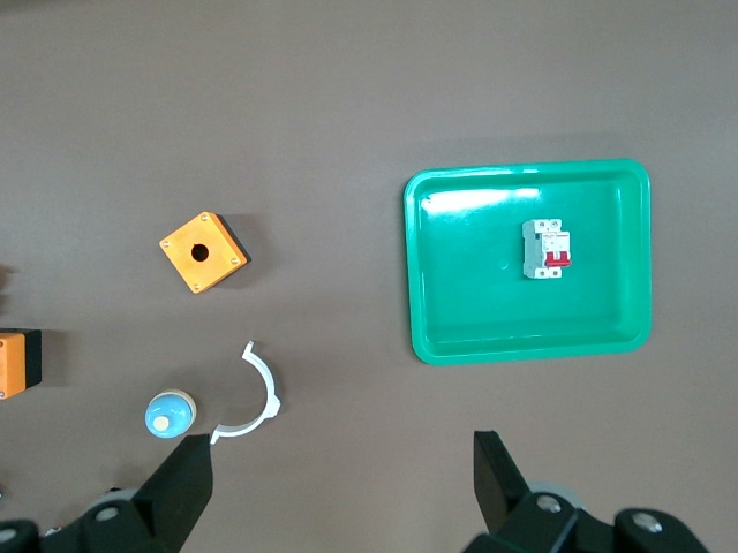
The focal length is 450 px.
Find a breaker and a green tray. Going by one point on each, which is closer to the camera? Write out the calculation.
Breaker: pixel (547, 242), depth: about 56.2 cm
Green tray: pixel (477, 311), depth: about 63.3 cm
Depths: 56.2 < 63.3
Closer: breaker
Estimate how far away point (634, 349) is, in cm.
61.5
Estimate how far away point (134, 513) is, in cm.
10.4
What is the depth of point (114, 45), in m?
0.587
